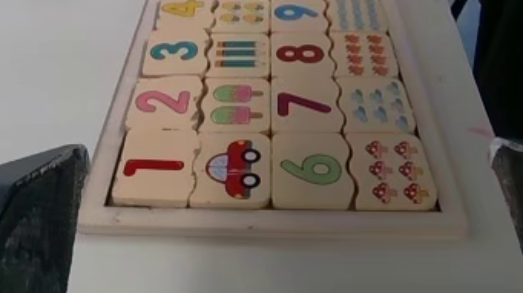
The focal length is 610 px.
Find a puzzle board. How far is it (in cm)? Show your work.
Position in the image: (270, 114)
Edge pixels: (114, 100), (427, 100)
Apparent span = 427 - 114 = 313 px
Actual span ≈ 13.4 cm
Distance from the camera = focal length × actual span / apparent span = 610 × 13.4 / 313 = 26.1 cm
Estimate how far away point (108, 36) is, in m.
0.307
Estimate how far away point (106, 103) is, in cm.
26.1
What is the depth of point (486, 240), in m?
0.202
